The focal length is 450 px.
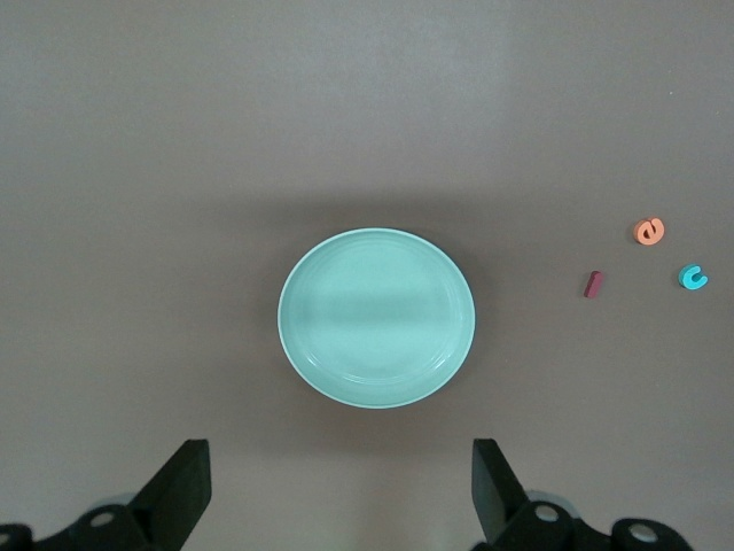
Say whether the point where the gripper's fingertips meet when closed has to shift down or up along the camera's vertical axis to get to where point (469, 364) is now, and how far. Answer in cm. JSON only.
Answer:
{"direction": "down", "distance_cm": 3.0}

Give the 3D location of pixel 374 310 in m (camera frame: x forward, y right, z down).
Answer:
(0.462, 0.004, 0.031)

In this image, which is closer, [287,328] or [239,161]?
[239,161]

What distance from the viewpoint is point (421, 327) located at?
46.6 centimetres

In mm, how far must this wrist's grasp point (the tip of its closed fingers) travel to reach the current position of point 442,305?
306

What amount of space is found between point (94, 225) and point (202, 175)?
0.13m

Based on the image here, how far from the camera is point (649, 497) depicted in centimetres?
54.1

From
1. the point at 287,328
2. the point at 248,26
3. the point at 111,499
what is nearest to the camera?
the point at 248,26

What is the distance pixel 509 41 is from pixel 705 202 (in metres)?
0.24

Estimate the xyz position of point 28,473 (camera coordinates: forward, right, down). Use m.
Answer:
(0.549, -0.426, 0.240)

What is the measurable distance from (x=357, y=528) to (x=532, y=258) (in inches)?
15.91

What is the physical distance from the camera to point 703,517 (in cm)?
54.8

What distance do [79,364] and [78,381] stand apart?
0.92 inches

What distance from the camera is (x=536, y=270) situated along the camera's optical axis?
450 mm

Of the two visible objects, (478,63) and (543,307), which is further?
(543,307)

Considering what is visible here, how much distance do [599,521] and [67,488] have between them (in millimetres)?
673

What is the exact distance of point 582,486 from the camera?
537mm

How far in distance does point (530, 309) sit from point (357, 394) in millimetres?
204

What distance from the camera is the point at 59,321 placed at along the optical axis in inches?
18.92

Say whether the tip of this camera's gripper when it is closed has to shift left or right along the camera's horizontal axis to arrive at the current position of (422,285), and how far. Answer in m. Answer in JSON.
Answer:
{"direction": "right", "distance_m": 0.063}

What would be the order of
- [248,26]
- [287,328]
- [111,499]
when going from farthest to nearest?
[111,499], [287,328], [248,26]

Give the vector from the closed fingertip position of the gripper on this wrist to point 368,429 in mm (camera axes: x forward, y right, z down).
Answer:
(353, 8, 112)

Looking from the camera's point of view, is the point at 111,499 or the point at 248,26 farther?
the point at 111,499

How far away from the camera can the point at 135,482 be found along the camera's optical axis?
1.809ft

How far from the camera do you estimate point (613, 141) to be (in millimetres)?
408

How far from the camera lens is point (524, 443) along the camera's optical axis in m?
0.52

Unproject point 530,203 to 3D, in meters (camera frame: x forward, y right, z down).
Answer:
(0.428, 0.154, -0.074)
